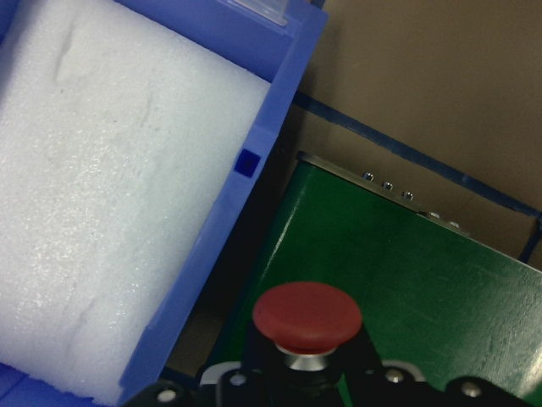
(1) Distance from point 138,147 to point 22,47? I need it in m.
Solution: ~0.097 m
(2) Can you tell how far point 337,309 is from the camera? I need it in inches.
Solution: ~5.9 in
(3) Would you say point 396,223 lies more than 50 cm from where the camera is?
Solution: no
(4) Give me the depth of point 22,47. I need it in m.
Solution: ~0.253 m
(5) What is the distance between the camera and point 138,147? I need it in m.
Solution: ~0.264 m
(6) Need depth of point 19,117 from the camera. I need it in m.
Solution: ~0.257 m
